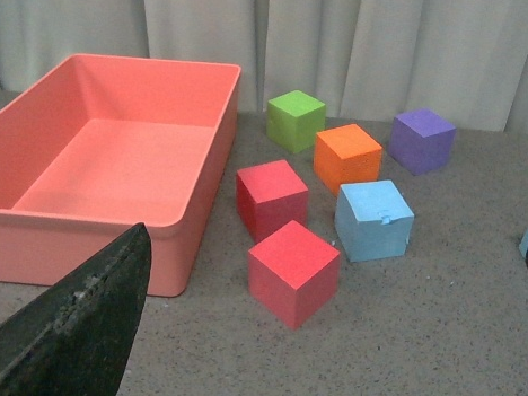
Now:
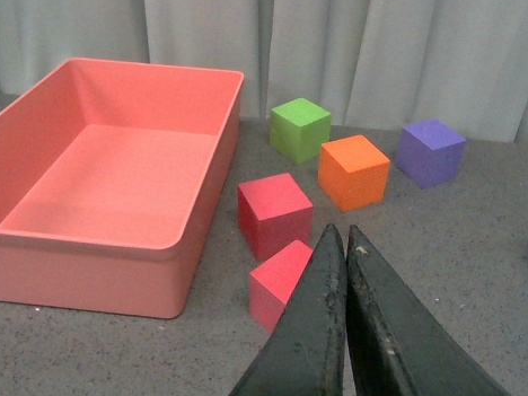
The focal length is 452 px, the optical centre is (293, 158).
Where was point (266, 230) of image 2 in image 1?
[264, 213]
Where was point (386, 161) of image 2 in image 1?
[379, 148]
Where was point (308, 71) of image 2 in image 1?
[303, 64]
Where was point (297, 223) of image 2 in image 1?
[293, 206]
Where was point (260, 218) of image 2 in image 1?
[257, 201]
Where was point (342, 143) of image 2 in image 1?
[336, 132]
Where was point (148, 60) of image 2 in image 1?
[148, 55]
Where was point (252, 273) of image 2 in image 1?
[250, 251]
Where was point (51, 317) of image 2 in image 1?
hidden
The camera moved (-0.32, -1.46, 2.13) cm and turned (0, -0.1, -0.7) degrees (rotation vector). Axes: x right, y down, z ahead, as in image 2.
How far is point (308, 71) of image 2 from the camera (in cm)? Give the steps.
In image 1: (303, 64)
Lens distortion: small
Corrected for the turn = (303, 64) rotated by (0, 0.1, 0.7) degrees = (305, 64)
Parallax in y = 64 - 71 = -7 px, too small to triangulate
Depth by eye ≈ 66.7 cm
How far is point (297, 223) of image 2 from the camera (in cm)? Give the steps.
In image 1: (293, 206)
Lens distortion: small
Corrected for the turn = (293, 206) rotated by (0, 0.1, 0.7) degrees = (293, 206)
Parallax in y = 206 - 223 = -17 px
Pixels from centre = 206 - 158 = 48 px
Depth = (focal length * move down - pixels from centre * move ahead) / parallax = (452 * (-1.46) - 48 * 2.13) / (-17) = (-659.92 - 102.24) / (-17) = -762.16 / (-17) = 44.8 cm
